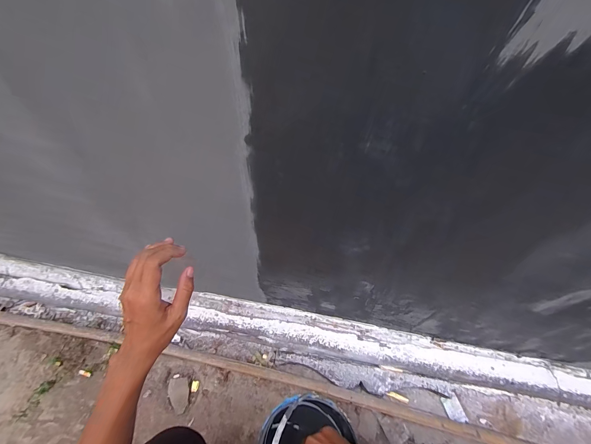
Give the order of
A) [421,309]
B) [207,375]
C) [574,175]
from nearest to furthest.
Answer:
[574,175]
[421,309]
[207,375]

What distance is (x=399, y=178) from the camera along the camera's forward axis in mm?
306

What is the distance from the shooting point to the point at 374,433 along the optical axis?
2.246 ft

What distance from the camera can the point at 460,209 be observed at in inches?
12.48

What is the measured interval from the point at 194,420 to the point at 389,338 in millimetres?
528

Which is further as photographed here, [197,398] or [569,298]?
[197,398]

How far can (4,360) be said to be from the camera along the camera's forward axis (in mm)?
728

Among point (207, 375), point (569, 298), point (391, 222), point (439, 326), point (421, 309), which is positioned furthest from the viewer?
point (207, 375)

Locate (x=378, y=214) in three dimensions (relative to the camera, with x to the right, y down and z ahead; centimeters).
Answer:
(10.8, -1.0, 36.4)

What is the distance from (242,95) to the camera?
254 millimetres

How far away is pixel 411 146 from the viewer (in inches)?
10.53

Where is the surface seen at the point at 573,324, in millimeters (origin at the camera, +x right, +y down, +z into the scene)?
(524, 193, 528)

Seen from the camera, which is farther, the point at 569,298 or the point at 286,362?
the point at 286,362

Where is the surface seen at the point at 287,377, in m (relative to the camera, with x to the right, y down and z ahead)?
(-0.020, 0.379, 0.682)

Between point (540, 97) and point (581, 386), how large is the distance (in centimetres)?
86.8

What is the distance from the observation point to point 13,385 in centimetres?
70.1

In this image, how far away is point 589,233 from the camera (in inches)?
12.72

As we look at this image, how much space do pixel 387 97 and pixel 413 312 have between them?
0.526m

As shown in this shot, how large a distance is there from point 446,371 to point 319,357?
31.8cm

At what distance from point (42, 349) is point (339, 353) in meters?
0.786

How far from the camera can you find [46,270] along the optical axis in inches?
31.04

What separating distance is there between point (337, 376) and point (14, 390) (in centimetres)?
80.3

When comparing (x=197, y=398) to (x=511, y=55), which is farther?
(x=197, y=398)
